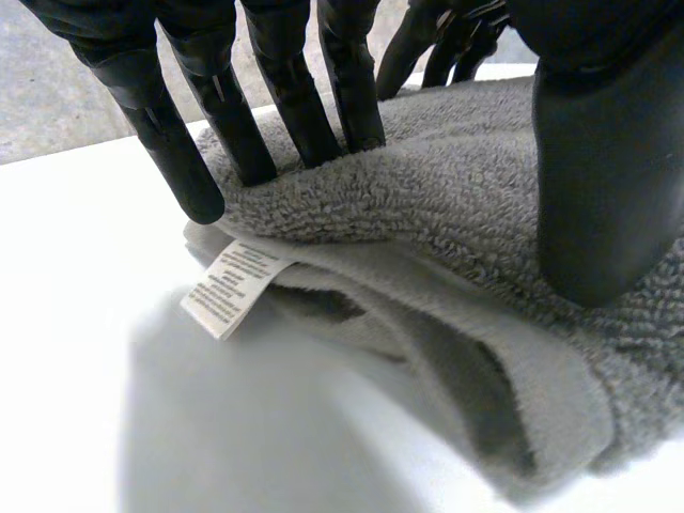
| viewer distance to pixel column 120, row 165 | 19 in. |
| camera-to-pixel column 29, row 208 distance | 15 in. |
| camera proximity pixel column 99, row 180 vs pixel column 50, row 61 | Pixel column 99, row 180. |
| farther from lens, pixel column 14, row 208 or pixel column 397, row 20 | Pixel column 397, row 20. |
